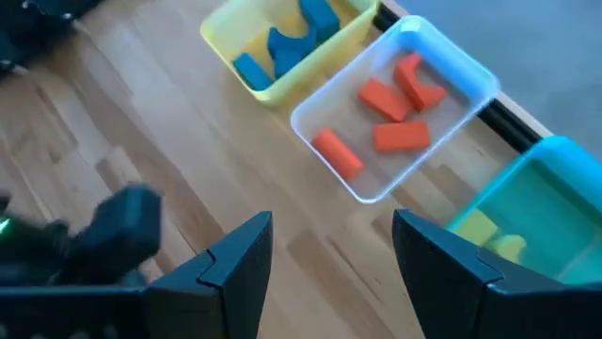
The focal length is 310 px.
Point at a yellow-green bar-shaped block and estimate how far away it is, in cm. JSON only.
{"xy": [477, 229], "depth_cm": 30.8}
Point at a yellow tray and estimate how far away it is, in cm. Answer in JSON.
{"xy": [235, 27], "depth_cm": 39.6}
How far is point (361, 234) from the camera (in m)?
0.35
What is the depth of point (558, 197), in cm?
33.2
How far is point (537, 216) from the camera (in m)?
0.33
